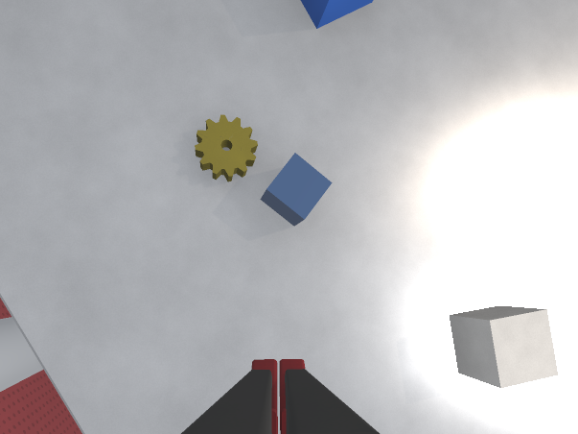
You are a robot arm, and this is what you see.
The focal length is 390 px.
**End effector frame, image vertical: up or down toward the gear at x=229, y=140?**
Up in the wrist-cam view.

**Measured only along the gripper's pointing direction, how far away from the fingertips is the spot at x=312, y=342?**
11.9 cm or so.

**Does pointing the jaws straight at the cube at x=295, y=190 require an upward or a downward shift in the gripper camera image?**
Shift up, then it points at the cube at x=295, y=190.

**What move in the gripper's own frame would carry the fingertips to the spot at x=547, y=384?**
21.2 cm to the right, 9.8 cm down and 13.7 cm forward.

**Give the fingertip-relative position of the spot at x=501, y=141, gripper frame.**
Approximately 18.0 cm to the right, 8.5 cm up and 19.6 cm forward.

